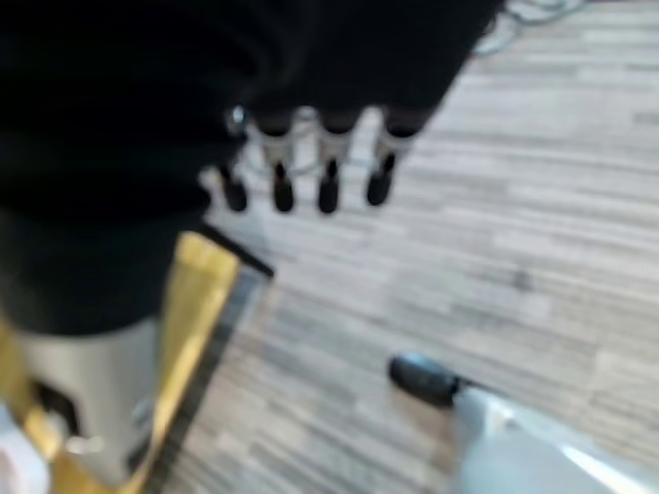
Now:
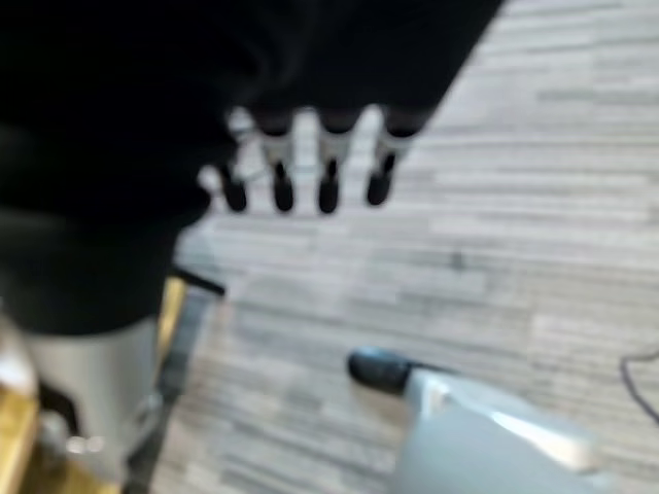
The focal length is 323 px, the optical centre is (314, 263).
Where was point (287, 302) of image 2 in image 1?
[334, 294]
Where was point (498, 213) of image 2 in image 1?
[576, 236]
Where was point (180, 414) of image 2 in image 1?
[219, 382]
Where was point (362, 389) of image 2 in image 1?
[401, 394]
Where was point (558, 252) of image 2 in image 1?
[637, 288]
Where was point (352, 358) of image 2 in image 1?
[395, 362]
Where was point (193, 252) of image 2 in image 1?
[247, 232]
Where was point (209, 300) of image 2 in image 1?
[258, 280]
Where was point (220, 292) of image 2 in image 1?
[269, 275]
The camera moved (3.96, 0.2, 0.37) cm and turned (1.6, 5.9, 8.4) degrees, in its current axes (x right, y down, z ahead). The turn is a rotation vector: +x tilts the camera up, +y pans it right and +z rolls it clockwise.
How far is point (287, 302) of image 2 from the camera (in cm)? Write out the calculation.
Match in image 1: (334, 294)
Lens distortion: small
Corrected for the turn = (334, 294) rotated by (-1.6, -5.9, -8.4) degrees = (306, 302)
Parallax in x = 306 − 287 = 19 px
Pixels from centre = 306 − 314 = -8 px
Depth = (focal length × move right − pixels from centre × move ahead) / parallax = (323 × 3.96 − (-8) × 0.37) / 19 = (1279.08 − (-2.96)) / 19 = 1282.04 / 19 = 67.5 cm
